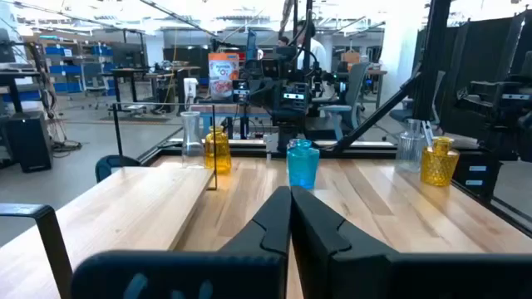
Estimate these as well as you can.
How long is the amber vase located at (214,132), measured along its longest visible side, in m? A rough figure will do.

0.11 m

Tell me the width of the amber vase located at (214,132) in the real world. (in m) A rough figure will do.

0.05 m

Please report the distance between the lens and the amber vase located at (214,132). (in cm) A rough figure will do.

64 cm

